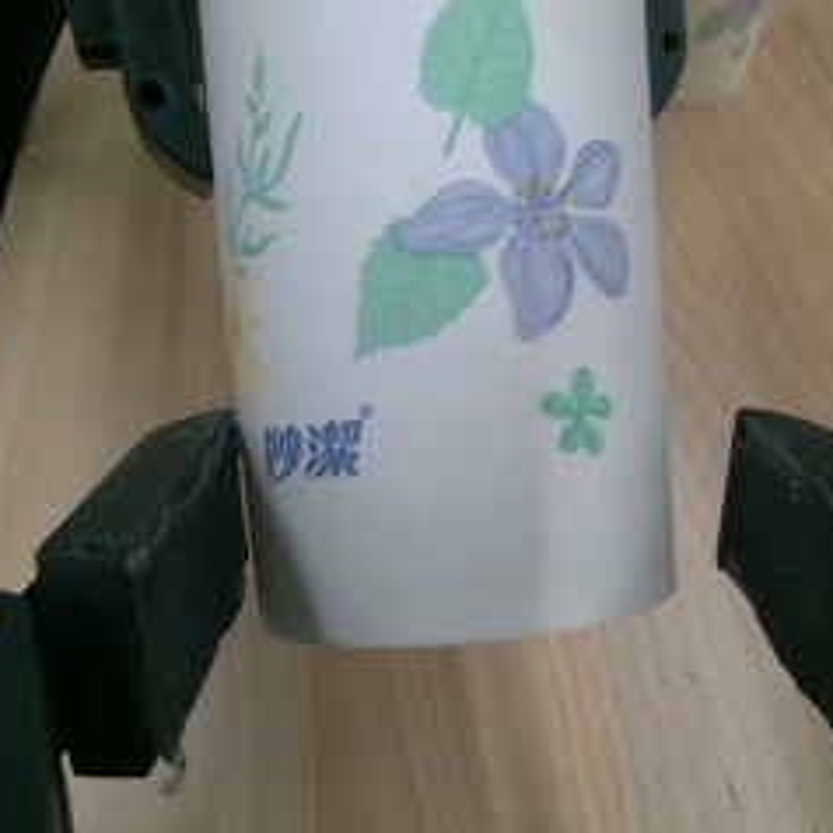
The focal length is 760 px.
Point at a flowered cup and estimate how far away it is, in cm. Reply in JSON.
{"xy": [435, 173], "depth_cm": 7.4}
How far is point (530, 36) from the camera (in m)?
0.074
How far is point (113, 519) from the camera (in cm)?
7.0
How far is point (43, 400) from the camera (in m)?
0.252
